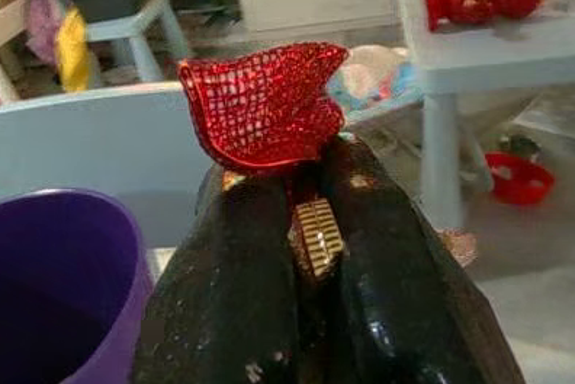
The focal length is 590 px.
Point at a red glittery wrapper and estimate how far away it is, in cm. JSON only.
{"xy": [264, 118], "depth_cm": 7.8}
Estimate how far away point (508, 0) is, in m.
0.91
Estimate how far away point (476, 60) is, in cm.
87.6
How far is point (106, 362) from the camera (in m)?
0.40
